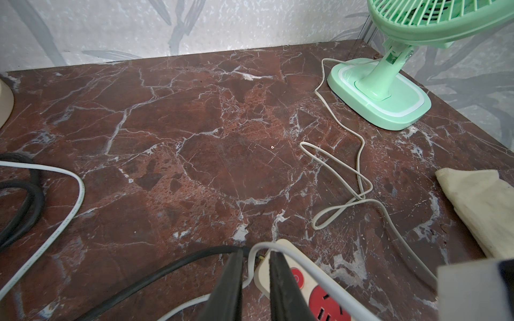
1. If the gripper had to move its fingertip point to the red button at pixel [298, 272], what x, y, z displacement in centimetres along the camera axes (x right, y up, z backward) would that be?
(3.8, -4.4, -6.6)
2. Estimate the camera-relative 3D coordinates of the green desk fan. Units: centimetres. Axes: x right, y up, z backward.
(26.6, 11.7, -36.6)
